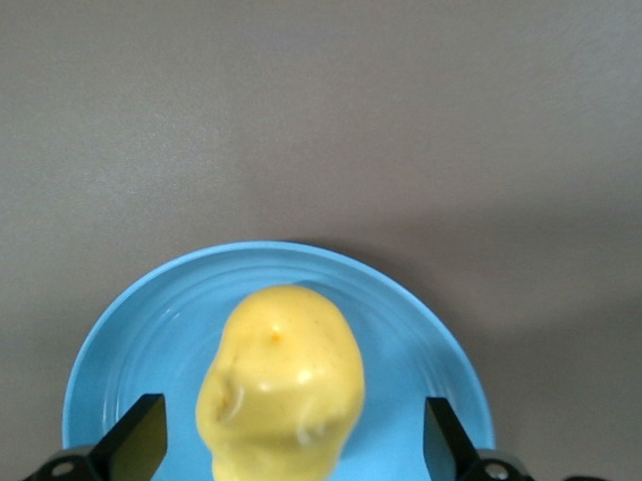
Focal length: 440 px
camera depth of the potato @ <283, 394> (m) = 0.164
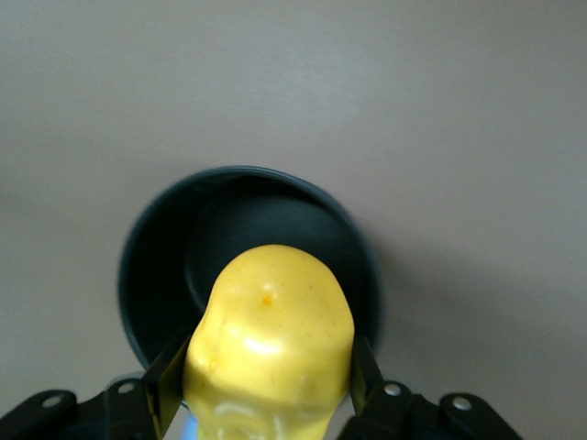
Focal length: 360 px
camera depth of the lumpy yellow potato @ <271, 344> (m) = 0.127
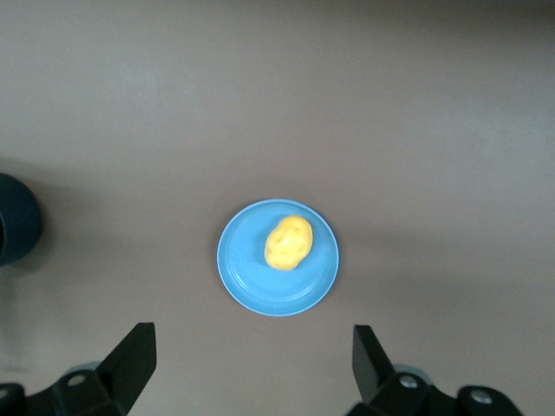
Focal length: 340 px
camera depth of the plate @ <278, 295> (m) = 0.570
